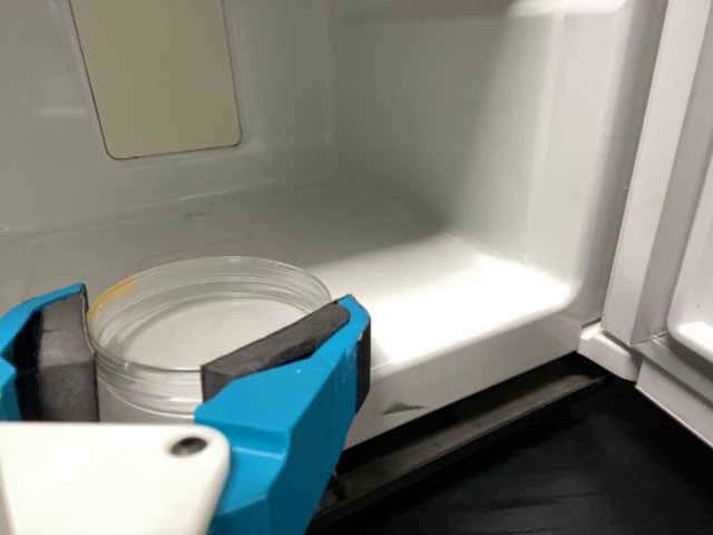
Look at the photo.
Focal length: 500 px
The surface at (435,358) lies at roughly 22 cm from the camera.
Depth-wise, the surface at (521,167) exceeds the surface at (578,112) by 4 cm.
Comparing the surface at (626,16) and the surface at (421,475), the more distant object is the surface at (421,475).
The surface at (540,153) appears at a camera distance of 25 cm.
From the surface at (421,475) to the surface at (521,167) it is 16 cm.
